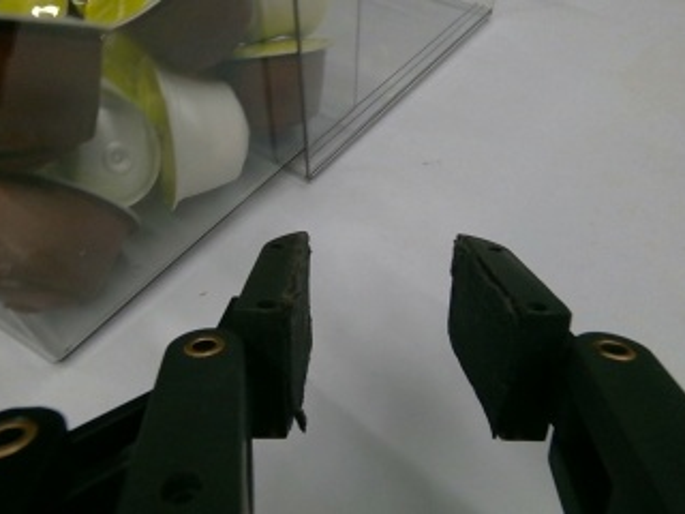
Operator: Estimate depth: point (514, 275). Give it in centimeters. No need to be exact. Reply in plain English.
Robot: From the viewpoint of this photo, point (514, 275) is 9 centimeters away.
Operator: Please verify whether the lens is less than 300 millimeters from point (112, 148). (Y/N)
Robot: Y
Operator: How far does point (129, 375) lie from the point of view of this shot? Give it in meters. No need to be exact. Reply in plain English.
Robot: Seen from the camera, point (129, 375) lies at a depth of 0.15 meters.
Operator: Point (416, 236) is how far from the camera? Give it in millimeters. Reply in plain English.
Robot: In this image, the depth of point (416, 236) is roughly 184 millimeters.
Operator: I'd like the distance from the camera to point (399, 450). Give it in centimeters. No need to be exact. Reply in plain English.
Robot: In this image, the depth of point (399, 450) is roughly 14 centimeters.
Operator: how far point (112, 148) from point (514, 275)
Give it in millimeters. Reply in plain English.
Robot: The real-world distance between point (112, 148) and point (514, 275) is approximately 126 millimeters.
